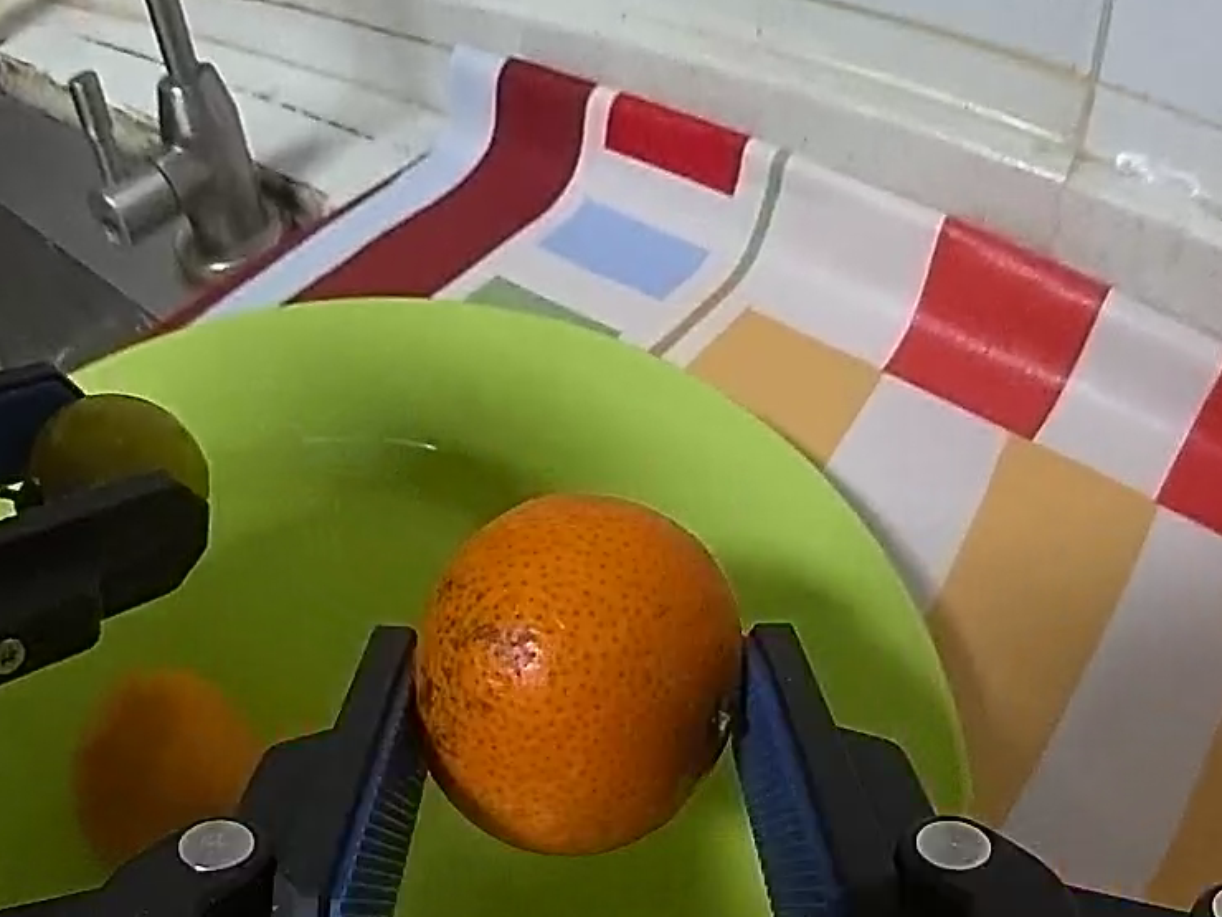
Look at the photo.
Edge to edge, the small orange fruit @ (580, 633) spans 3.3 cm.
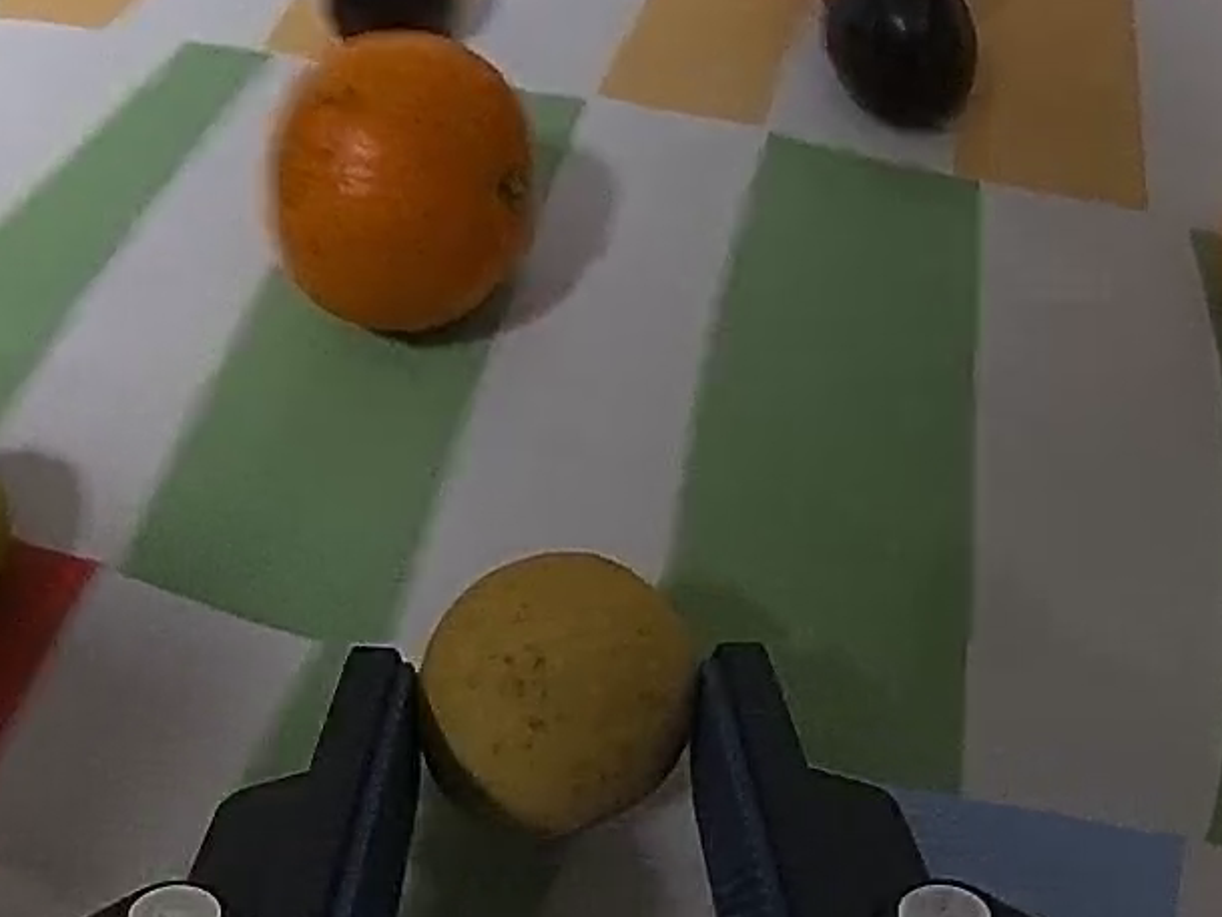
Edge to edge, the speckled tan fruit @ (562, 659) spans 2.6 cm.
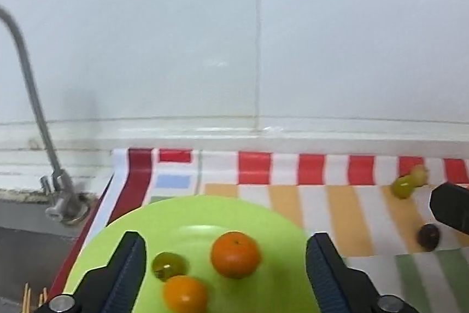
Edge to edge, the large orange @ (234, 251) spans 4.2 cm.
